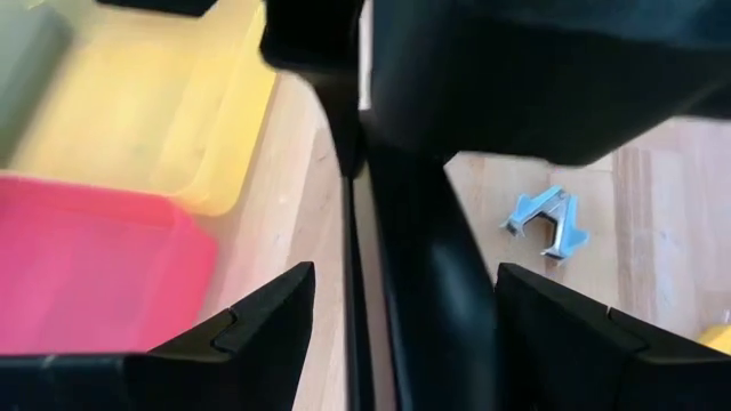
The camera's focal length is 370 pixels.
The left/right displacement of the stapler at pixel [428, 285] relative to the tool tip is 0.5 cm to the right.
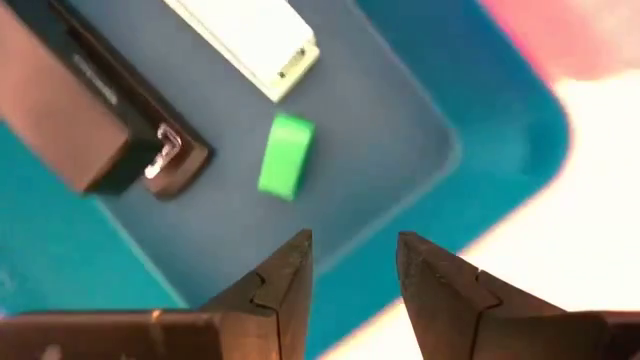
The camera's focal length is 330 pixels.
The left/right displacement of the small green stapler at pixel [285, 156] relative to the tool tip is 2.7 cm to the left.
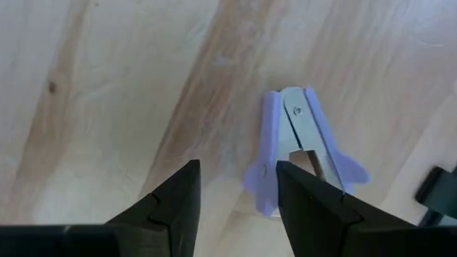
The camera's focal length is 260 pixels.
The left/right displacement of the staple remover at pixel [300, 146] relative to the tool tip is 2.7 cm to the right.
